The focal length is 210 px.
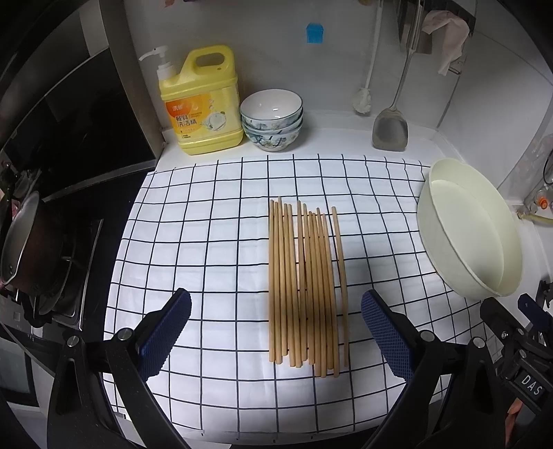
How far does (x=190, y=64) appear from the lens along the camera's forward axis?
0.810 ft

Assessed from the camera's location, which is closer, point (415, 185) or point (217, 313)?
point (217, 313)

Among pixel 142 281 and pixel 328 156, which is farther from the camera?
pixel 328 156

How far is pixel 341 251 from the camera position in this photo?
11.56 inches

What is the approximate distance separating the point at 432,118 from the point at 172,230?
0.688 meters

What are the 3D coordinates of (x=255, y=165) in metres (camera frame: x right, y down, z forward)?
(-0.037, -0.118, 0.369)

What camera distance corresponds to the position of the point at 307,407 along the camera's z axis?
0.187 meters

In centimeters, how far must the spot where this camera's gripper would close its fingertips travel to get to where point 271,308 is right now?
13.9

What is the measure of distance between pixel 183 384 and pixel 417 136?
737 millimetres

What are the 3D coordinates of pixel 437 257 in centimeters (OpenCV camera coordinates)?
(24.6, 4.1, 25.5)

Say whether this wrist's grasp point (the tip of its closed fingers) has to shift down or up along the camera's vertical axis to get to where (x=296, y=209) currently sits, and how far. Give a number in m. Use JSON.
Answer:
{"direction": "up", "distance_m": 0.068}

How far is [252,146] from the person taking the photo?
0.418 meters

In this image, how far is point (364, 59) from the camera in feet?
0.981

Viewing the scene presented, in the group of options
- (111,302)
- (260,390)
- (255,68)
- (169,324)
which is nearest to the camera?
(169,324)

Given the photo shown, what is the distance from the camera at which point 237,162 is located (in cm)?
37.2

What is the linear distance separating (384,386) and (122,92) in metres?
0.622

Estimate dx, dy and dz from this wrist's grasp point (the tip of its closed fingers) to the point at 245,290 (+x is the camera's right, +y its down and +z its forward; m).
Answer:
(-0.040, 0.044, 0.138)

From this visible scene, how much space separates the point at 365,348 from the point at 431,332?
0.203 metres

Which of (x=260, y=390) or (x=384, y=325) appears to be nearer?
(x=384, y=325)

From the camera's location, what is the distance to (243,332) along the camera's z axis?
24.0cm

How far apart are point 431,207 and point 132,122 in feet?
1.805

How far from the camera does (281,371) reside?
21.5 cm

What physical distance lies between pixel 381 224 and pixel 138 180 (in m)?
0.489

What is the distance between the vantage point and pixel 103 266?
0.285 m

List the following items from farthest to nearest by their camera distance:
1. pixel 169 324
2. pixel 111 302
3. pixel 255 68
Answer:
pixel 255 68
pixel 111 302
pixel 169 324

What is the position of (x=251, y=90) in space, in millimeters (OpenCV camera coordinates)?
(-51, -292, 368)

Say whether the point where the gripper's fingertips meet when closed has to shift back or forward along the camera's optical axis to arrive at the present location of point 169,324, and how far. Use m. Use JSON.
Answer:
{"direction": "back", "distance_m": 0.051}
